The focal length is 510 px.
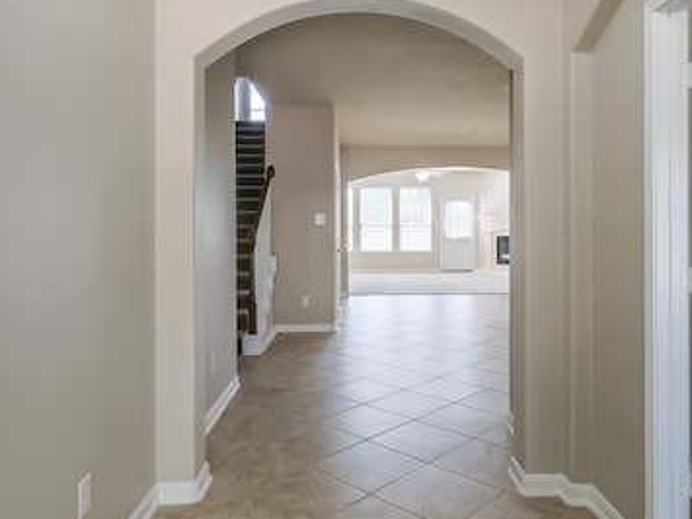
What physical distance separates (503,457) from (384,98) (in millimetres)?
4381

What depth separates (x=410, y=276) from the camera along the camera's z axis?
516 inches

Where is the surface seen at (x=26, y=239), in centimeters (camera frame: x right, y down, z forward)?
(-86, -6, 143)

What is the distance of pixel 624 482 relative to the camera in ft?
6.65

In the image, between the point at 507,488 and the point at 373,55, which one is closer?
the point at 507,488

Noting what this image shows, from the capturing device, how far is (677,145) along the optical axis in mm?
1746

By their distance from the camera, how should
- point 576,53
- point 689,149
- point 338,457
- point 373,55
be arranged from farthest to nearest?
point 373,55, point 338,457, point 576,53, point 689,149

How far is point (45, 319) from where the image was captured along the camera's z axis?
5.00ft

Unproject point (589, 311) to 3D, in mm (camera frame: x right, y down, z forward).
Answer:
(1098, 224, 2263)

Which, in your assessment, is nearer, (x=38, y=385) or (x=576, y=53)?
(x=38, y=385)

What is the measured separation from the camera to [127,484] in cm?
212

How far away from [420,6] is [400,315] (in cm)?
567

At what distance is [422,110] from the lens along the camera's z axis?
657 cm

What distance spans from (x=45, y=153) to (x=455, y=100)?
5.30 meters

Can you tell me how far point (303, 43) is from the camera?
4.17 metres

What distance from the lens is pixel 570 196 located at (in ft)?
7.49

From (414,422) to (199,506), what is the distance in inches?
59.0

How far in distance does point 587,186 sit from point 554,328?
2.21ft

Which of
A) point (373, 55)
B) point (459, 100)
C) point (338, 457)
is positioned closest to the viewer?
point (338, 457)

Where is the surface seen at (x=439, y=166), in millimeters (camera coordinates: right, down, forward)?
(1795, -1774, 9510)

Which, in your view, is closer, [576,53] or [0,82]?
[0,82]

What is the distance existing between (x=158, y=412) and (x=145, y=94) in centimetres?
141

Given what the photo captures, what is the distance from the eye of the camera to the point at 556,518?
88.4 inches
